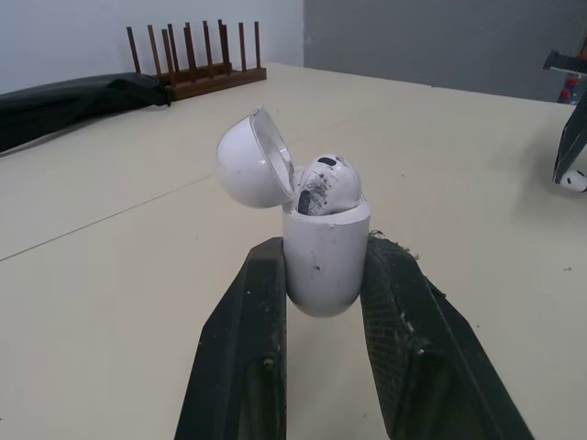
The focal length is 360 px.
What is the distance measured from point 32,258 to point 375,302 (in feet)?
0.785

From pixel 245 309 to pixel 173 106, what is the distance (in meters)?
0.515

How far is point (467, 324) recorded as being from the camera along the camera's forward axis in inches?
2.53

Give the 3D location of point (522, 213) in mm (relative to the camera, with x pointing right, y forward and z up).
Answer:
(165, 257, 4)

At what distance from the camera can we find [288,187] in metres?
0.079

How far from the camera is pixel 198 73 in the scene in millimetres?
596

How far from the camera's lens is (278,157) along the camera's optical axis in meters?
0.080

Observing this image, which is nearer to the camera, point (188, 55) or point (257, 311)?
point (257, 311)

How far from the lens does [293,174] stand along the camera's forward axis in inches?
3.24

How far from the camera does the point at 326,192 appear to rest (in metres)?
0.078

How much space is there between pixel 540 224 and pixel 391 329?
233mm

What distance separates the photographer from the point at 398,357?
0.210 ft

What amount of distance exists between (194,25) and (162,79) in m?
0.214

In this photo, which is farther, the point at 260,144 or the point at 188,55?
the point at 188,55

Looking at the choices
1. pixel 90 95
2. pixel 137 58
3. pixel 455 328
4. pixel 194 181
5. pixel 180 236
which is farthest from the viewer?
pixel 137 58

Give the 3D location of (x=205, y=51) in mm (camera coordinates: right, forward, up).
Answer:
(-165, 678, 315)

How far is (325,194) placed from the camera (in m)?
0.078

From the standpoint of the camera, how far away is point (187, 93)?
550mm

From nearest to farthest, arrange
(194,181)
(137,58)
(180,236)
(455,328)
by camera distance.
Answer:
(455,328) → (180,236) → (194,181) → (137,58)

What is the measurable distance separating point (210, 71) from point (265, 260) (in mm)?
592

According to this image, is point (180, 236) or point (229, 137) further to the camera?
point (180, 236)

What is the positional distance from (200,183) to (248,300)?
0.257 m

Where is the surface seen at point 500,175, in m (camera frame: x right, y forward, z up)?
(0.178, 0.307, 0.037)
